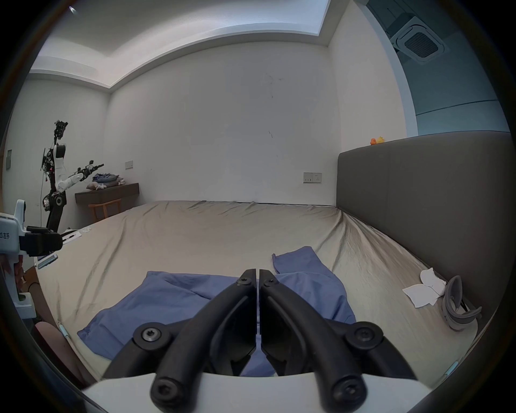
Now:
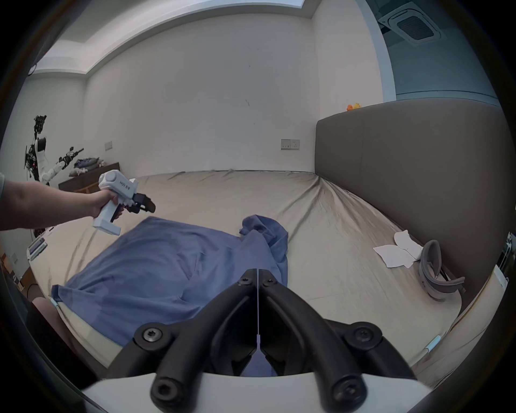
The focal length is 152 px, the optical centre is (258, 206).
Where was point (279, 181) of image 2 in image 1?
[303, 217]
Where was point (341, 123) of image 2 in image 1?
[365, 158]
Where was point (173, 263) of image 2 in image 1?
hidden
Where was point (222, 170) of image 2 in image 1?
[243, 201]
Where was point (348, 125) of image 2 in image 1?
[373, 160]
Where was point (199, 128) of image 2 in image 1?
[221, 158]
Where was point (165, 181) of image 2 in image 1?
[186, 209]
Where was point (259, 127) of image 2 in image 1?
[282, 160]
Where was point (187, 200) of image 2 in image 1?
[211, 235]
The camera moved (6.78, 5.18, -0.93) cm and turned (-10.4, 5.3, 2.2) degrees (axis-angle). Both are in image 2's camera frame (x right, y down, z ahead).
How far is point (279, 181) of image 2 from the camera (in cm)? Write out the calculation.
Same point in image 1: (303, 217)
Lens distortion: small
Without the rotation = (303, 217) rotated by (10.4, -5.3, -2.2) degrees = (288, 188)
Disparity in x = 288 - 279 = 9 px, too small to triangulate
Estimated depth ≈ 104.0 cm
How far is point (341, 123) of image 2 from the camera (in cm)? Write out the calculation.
Same point in image 1: (365, 158)
Lens distortion: too large to triangulate
Estimated depth ≈ 80.1 cm
